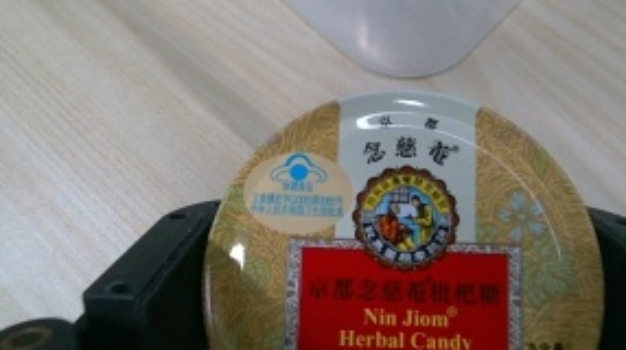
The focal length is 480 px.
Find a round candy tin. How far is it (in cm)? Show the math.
Pixel: (406, 296)
Edges: (206, 274), (600, 274)
Apparent size = 600 - 206 = 394 px
Physical size ≈ 6.0 cm
Distance from the camera = focal length · physical size / apparent size = 480 · 6.0 / 394 = 7.3 cm
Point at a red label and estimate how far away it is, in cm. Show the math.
Pixel: (375, 309)
Edges: (297, 299), (509, 307)
Apparent size = √((509 - 297)² + (307 - 299)²) = 212 px
Physical size ≈ 3.2 cm
Distance from the camera = focal length · physical size / apparent size = 480 · 3.2 / 212 = 7.2 cm
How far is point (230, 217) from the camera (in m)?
0.07
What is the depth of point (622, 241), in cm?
7.5
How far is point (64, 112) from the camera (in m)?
0.16
